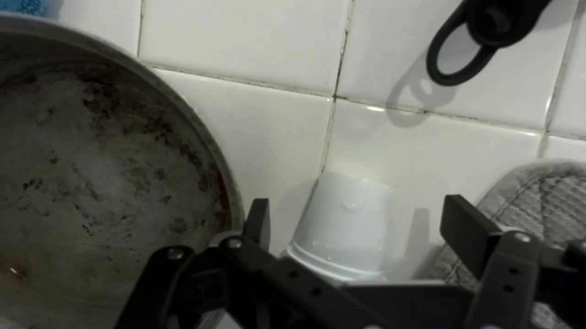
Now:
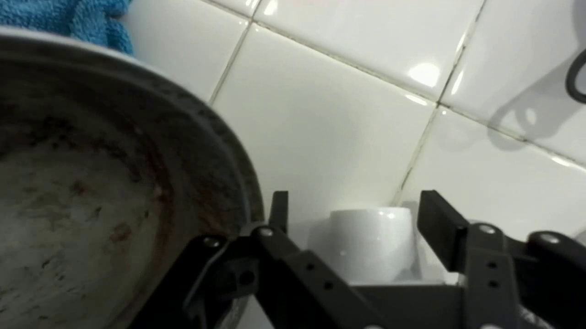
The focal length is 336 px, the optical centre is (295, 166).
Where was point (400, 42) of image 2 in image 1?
[284, 46]
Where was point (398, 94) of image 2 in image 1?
[294, 99]
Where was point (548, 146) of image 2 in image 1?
[449, 111]
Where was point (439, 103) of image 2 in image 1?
[336, 97]
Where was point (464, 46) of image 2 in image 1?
[346, 32]
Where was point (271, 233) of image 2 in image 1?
on the gripper
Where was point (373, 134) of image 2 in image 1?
[281, 144]
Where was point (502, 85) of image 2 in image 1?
[392, 62]
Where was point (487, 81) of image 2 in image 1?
[376, 62]
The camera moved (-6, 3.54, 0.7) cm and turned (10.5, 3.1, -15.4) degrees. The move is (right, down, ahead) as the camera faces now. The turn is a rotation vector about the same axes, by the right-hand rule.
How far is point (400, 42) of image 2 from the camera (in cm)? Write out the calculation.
Match in image 1: (284, 46)
Lens distortion: small
Corrected for the turn = (284, 46) rotated by (-10.5, -3.1, 15.4) degrees = (290, 110)
Disparity in x = 290 − 400 = -110 px
Pixels from centre = 290 − 295 = -5 px
Depth = (focal length × move right − pixels from centre × move ahead) ÷ disparity = (336 × (-6) − (-5) × 0.7) ÷ (-110) = (-2016 − (-3.5)) ÷ (-110) = -2012.5 ÷ (-110) = 18.3 cm
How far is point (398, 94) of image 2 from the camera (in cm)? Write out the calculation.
Match in image 1: (294, 99)
Lens distortion: small
Corrected for the turn = (294, 99) rotated by (-10.5, -3.1, 15.4) degrees = (286, 160)
Disparity in x = 286 − 398 = -112 px
Pixels from centre = 286 − 295 = -9 px
Depth = (focal length × move right − pixels from centre × move ahead) ÷ disparity = (336 × (-6) − (-9) × 0.7) ÷ (-112) = (-2016 − (-6.3)) ÷ (-112) = -2009.7 ÷ (-112) = 17.9 cm
